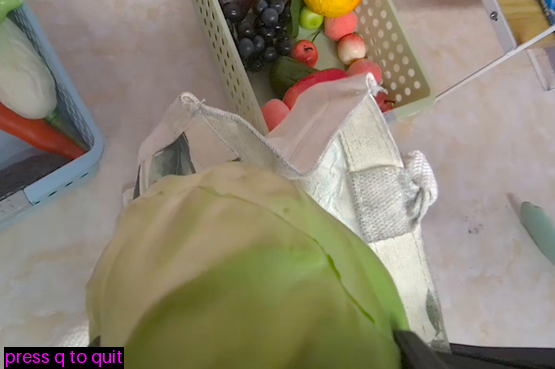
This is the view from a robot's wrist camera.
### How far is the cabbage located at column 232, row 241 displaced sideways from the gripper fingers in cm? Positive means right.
-0.3

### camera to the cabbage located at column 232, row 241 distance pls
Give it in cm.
8.0

